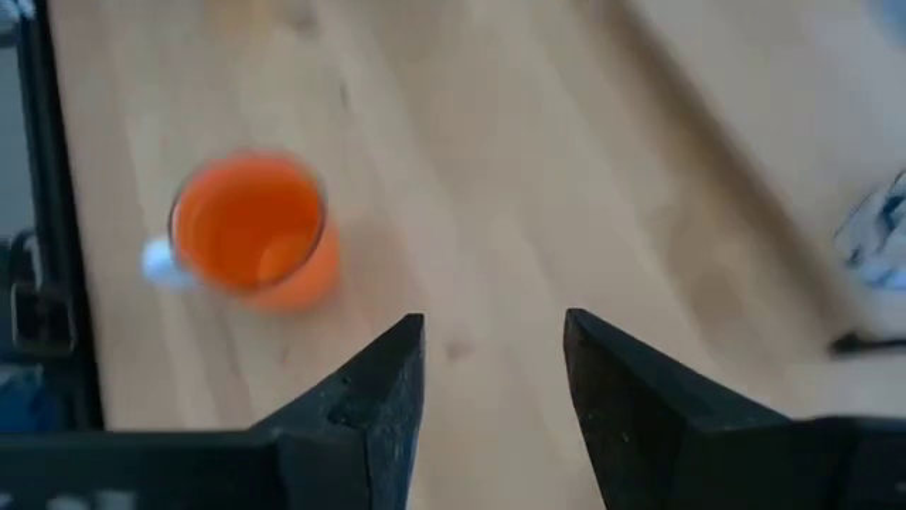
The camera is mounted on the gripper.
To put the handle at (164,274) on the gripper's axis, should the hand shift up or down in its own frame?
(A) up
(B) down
B
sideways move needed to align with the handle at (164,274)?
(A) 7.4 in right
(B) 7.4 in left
B
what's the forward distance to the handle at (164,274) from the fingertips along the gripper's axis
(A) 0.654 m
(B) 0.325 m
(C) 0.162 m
C
